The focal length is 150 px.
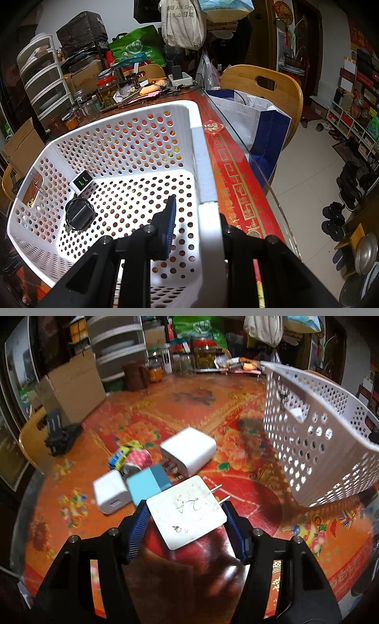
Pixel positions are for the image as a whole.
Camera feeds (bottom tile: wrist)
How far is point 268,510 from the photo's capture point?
0.160 meters

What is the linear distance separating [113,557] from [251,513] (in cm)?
16.1

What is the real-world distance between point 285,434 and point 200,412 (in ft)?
0.695

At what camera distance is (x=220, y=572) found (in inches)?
4.79

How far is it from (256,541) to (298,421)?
13.7 cm

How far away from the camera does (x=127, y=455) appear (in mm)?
201

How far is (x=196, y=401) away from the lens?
370 millimetres

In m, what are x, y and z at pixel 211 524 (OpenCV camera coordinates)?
(0.020, 0.044, 0.103)

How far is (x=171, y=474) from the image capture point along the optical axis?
211 millimetres

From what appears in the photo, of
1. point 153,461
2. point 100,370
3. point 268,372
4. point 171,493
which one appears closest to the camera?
point 171,493

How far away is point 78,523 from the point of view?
0.557ft

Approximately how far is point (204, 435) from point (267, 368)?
0.482 feet

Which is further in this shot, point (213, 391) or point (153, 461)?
point (213, 391)

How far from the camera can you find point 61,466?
264 mm

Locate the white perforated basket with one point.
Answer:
[320, 443]

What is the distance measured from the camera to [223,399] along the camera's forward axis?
36.6 cm

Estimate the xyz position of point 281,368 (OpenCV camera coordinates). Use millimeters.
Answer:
(175, -178, 178)

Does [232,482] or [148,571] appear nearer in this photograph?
[148,571]

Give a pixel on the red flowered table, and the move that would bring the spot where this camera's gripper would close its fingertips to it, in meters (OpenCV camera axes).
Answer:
[236, 415], offset (0.118, -0.150, 0.178)
